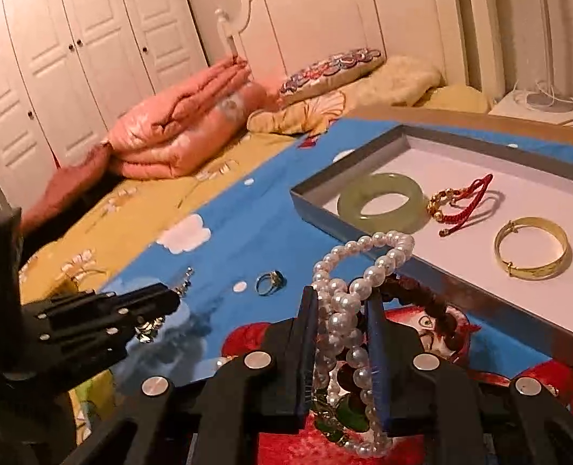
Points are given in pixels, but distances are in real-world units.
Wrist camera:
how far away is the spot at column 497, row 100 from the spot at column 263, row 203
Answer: 884 millimeters or so.
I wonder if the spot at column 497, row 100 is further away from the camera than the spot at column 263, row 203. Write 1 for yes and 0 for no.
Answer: 1
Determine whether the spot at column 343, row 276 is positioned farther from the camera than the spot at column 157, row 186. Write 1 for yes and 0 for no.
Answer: 0
